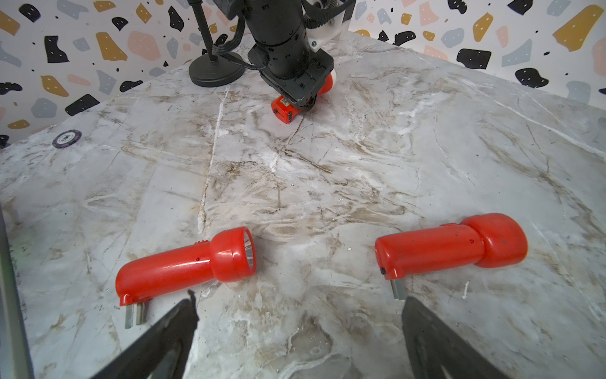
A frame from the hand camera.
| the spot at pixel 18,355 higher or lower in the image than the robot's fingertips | Lower. |
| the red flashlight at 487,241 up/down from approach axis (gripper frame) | Down: 34mm. |
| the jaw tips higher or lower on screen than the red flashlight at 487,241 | Lower. |
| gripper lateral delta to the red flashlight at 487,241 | Right: 165mm. |
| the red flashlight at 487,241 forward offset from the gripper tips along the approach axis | 86mm. |
